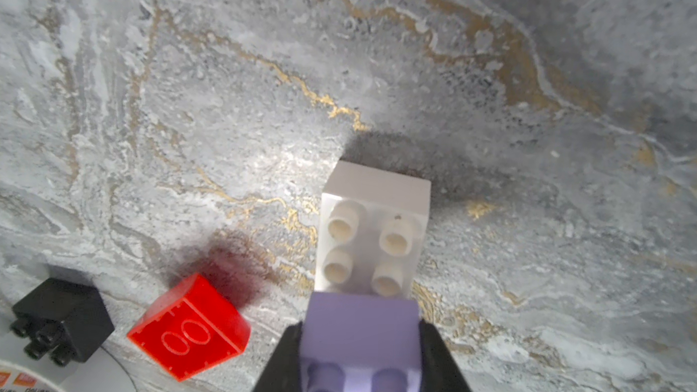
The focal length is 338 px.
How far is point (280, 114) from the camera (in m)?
0.112
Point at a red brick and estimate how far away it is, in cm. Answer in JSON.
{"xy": [191, 330], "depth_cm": 13.9}
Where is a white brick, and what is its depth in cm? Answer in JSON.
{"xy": [373, 234], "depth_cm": 10.0}
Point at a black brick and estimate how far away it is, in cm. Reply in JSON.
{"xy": [62, 320], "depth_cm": 16.2}
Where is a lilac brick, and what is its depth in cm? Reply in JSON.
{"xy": [360, 343], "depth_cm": 8.5}
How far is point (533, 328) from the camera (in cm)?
12.9
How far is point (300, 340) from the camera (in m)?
0.086
